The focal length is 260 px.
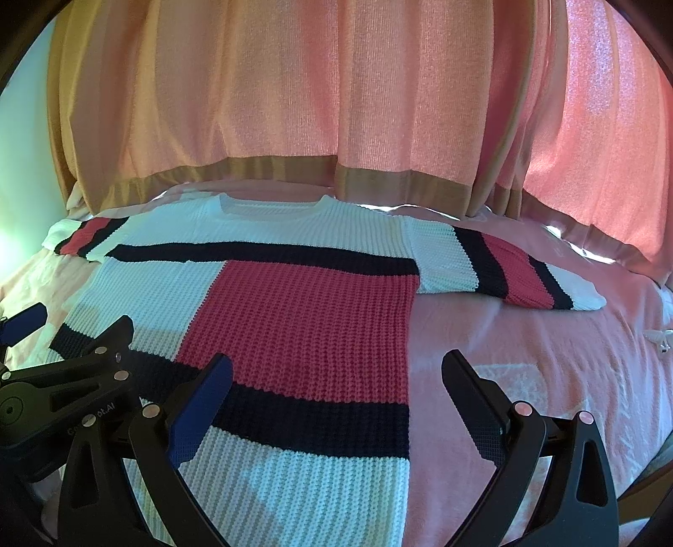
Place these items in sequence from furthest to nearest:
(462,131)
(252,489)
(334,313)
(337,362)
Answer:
(462,131) → (334,313) → (337,362) → (252,489)

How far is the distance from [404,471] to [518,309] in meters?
0.249

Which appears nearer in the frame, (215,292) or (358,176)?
(215,292)

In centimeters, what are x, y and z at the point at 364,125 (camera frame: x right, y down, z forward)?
(5.1, -25.0, 36.9)

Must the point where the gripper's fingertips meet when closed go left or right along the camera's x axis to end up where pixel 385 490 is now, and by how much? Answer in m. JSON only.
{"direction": "right", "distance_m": 0.035}

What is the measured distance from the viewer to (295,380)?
20.1 centimetres

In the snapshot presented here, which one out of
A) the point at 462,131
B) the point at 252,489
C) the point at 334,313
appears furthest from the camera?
the point at 462,131

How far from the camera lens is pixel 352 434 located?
6.56 inches

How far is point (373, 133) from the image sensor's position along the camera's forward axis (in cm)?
37.8

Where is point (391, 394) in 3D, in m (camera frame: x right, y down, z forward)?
(0.048, 0.093, 0.193)

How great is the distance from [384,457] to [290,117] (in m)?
0.516

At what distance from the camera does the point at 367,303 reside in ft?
0.882

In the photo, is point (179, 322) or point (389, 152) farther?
point (389, 152)

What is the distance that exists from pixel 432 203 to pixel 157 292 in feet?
1.582

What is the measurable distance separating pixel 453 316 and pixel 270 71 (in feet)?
1.599

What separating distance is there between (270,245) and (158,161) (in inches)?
14.26

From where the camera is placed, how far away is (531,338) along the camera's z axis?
236 mm

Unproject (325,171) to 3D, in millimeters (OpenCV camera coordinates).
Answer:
(-15, -220, 505)

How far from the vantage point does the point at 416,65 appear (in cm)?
29.9

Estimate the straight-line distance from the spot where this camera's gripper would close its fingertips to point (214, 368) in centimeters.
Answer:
6.1

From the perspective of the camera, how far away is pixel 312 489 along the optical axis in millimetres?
133

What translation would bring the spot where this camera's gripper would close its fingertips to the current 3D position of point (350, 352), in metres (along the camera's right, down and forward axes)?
(0.014, 0.028, 0.094)

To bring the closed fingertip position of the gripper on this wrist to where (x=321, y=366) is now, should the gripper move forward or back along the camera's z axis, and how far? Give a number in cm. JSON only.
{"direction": "forward", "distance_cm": 8.2}

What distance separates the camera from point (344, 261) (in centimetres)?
32.7

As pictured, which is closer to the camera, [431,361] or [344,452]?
[344,452]

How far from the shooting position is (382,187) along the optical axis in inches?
17.60

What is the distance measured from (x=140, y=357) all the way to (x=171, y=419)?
0.656ft
